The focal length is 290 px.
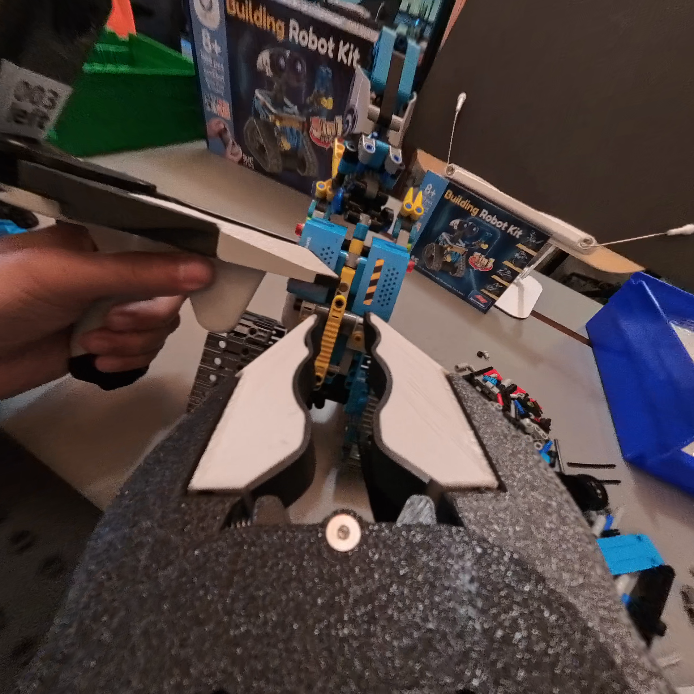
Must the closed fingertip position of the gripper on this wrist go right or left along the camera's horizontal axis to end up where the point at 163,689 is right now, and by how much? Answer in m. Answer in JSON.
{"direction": "left", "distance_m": 0.022}

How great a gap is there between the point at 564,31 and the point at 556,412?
0.431m

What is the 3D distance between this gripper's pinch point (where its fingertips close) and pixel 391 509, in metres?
0.155

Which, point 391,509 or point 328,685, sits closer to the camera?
point 328,685

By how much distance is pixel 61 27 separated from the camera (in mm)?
123

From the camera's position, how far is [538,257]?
1.493 feet

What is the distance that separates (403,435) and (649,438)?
387mm

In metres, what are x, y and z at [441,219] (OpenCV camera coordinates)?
(0.136, -0.184, 0.421)

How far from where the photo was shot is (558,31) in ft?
1.076

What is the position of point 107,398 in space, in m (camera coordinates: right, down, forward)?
(-0.185, 0.040, 0.225)

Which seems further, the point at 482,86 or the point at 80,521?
the point at 482,86

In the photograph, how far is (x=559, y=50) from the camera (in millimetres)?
330

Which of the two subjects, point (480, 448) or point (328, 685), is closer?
point (328, 685)

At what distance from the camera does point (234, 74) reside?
0.444m

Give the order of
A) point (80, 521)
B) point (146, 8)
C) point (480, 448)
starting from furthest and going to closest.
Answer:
point (146, 8) → point (80, 521) → point (480, 448)

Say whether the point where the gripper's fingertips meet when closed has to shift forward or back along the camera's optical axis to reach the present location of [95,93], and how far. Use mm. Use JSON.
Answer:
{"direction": "forward", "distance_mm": 239}

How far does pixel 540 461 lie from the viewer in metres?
0.068

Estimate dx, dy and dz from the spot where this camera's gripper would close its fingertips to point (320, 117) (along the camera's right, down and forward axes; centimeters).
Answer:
(-3.9, -32.9, 28.5)

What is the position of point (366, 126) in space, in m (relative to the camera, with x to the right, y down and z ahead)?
(0.012, -0.129, 0.170)

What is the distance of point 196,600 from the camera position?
44 mm

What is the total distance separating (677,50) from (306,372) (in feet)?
1.635

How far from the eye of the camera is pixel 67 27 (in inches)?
4.90

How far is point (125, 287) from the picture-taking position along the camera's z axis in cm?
13.7

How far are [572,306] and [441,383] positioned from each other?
590mm

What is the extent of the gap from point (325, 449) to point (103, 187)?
0.697ft

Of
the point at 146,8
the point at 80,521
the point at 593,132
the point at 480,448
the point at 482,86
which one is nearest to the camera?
the point at 480,448

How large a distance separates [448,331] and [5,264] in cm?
38.8
